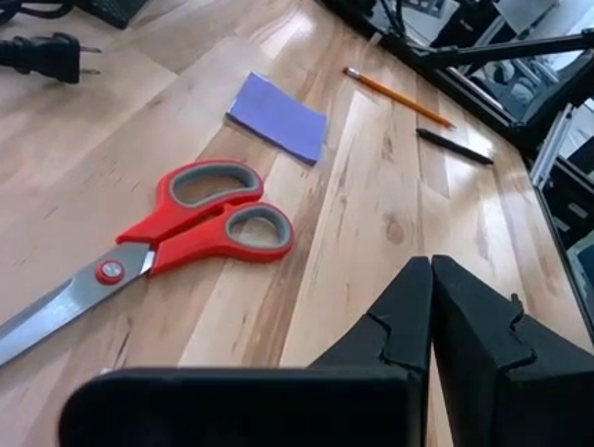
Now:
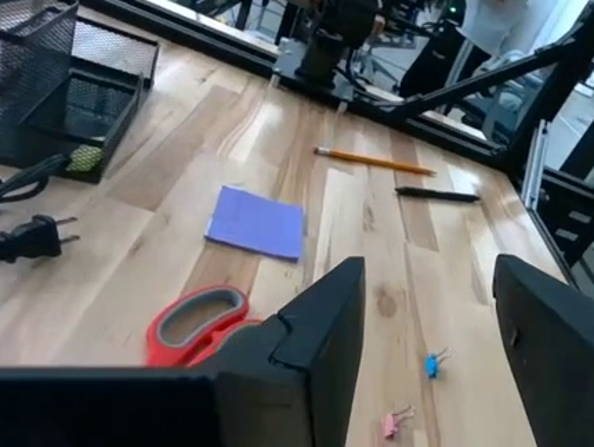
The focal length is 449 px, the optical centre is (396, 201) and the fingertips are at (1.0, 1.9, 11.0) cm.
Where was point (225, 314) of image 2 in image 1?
[240, 191]
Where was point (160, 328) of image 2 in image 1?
[173, 185]
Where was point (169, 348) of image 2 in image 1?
[179, 205]
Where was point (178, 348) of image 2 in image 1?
[189, 208]
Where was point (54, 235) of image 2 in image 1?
[75, 60]
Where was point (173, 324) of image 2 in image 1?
[186, 185]
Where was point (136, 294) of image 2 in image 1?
[150, 146]
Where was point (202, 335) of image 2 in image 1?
[214, 203]
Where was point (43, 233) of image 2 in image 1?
[63, 53]
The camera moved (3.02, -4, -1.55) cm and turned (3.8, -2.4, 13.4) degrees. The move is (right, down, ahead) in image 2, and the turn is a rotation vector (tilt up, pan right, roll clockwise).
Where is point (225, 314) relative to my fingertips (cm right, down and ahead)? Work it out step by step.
Match in image 1: (240, 191)
Lens distortion: small
With the camera's turn undone = (240, 191) rotated by (-3.8, 2.4, -13.4) degrees = (265, 254)
Shift in y = 254 - 314 = -60 px
Pixels from centre = 254 - 201 = 53 px
Depth = (focal length * move down - pixels from centre * move ahead) / shift = (449 * (-4) - 53 * (-1.55)) / (-60) = (-1796 - (-82.15)) / (-60) = -1713.85 / (-60) = 28.6 cm
Right of the camera = (x - centre x) * depth / focal length = (225 - 396) * 28.6 / 449 = -10.9 cm
Down from the camera = (y - centre y) * depth / focal length = (314 - 201) * 28.6 / 449 = 7.2 cm
From the fingertips = (right, down, depth) - fingertips = (-10.9, 7.2, 28.6) - (1.0, 1.9, 11.0) = (-11.9, 5.3, 17.6) cm
Between the fingers? no
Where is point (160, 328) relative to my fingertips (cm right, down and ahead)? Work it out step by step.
Match in image 1: (173, 185)
Lens distortion: small
With the camera's turn undone = (173, 185) rotated by (-3.8, 2.4, -13.4) degrees = (201, 264)
Shift in y = 264 - 328 = -64 px
Pixels from centre = 264 - 201 = 63 px
Depth = (focal length * move down - pixels from centre * move ahead) / shift = (449 * (-4) - 63 * (-1.55)) / (-64) = (-1796 - (-97.65)) / (-64) = -1698.35 / (-64) = 26.5 cm
Right of the camera = (x - centre x) * depth / focal length = (160 - 396) * 26.5 / 449 = -13.9 cm
Down from the camera = (y - centre y) * depth / focal length = (328 - 201) * 26.5 / 449 = 7.5 cm
From the fingertips = (right, down, depth) - fingertips = (-13.9, 7.5, 26.5) - (1.0, 1.9, 11.0) = (-14.9, 5.6, 15.5) cm
Between the fingers? no
